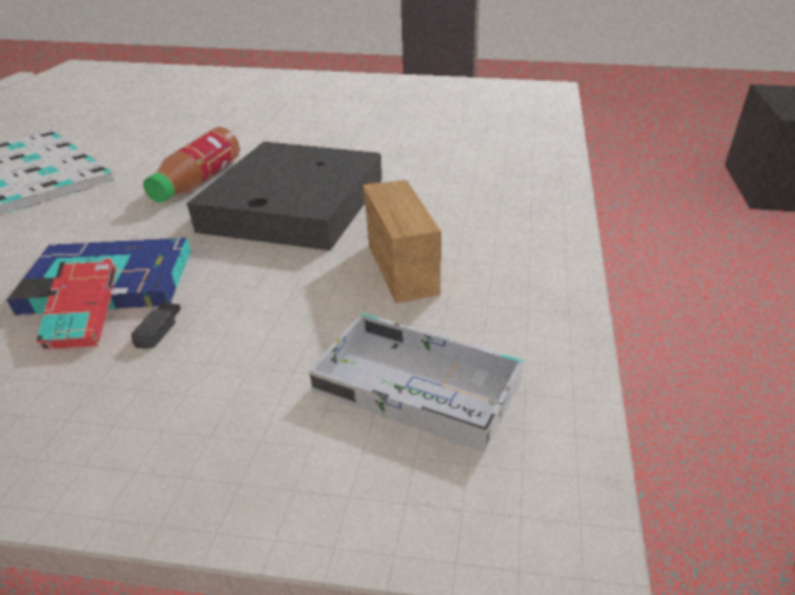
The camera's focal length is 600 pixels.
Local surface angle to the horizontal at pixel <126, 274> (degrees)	0
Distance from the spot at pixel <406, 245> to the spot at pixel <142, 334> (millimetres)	224
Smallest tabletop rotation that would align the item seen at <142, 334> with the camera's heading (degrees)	15
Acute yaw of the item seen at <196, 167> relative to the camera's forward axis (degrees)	21
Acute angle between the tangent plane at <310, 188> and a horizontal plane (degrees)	0
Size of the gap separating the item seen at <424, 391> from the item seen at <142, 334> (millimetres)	144
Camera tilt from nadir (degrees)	55
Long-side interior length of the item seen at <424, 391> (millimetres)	133
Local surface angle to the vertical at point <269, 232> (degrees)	0
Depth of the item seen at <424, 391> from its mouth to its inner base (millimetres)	19
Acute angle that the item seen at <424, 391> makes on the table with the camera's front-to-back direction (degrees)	61
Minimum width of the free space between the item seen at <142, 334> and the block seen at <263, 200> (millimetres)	129
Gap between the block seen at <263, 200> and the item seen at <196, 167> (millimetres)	39
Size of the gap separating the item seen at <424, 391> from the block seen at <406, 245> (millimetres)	49
